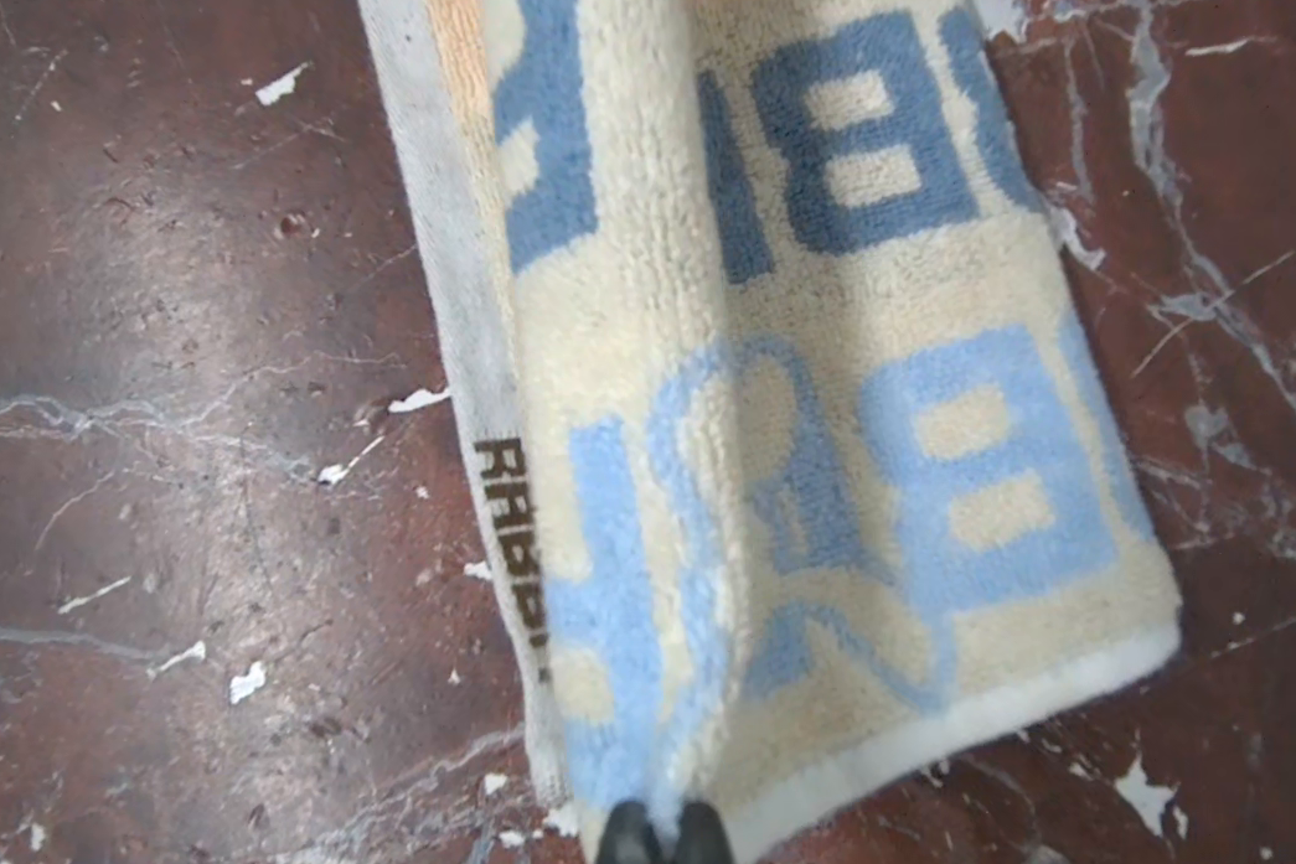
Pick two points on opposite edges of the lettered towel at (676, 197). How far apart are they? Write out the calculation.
Real size ≈ 12.0 cm
Opposite edges: (423, 256), (1007, 121)
Size in the image = √((1007 - 423)² + (256 - 121)²) = 599 px
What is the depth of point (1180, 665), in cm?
16.5
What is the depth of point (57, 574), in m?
0.170
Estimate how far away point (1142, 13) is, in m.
0.188
